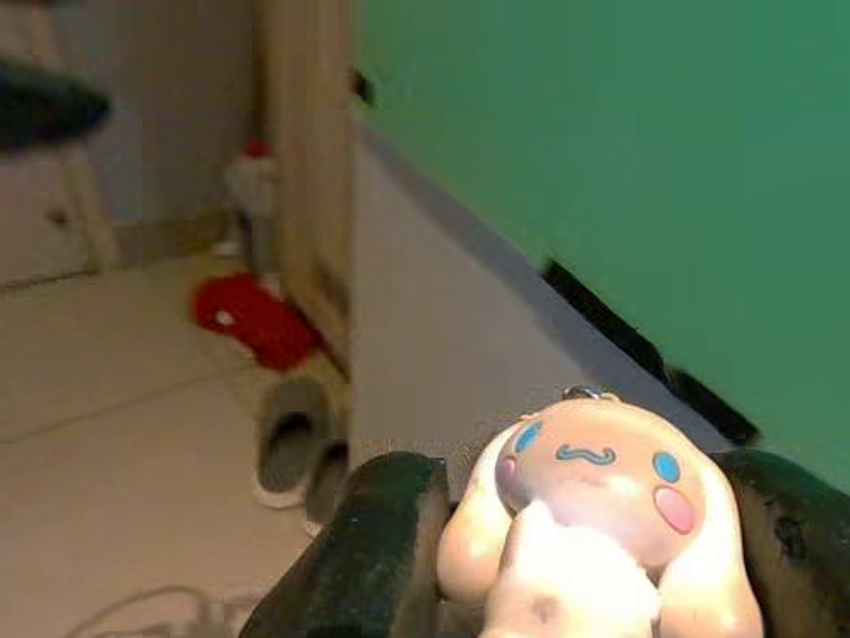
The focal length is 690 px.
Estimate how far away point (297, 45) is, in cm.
88.7
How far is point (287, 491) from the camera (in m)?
0.963
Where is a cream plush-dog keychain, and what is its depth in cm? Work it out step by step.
Location: (592, 532)
Edges: (443, 593), (737, 515)
Span in pixels = √((737 - 443)² + (593 - 515)²) = 304 px
Physical span ≈ 3.7 cm
Depth = focal length × physical span / span in pixels = 690 × 3.7 / 304 = 8.4 cm
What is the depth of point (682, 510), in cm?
7.9
